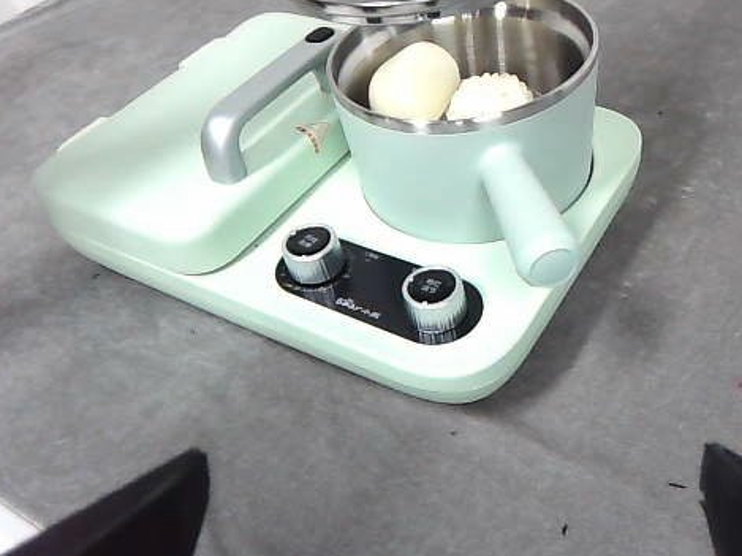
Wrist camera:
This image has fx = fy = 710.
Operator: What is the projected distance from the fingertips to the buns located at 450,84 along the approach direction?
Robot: 35.0 cm
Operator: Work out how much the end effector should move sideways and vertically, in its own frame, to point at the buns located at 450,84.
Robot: left: 0.3 cm, then up: 3.6 cm
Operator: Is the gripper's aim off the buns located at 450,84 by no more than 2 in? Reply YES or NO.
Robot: YES
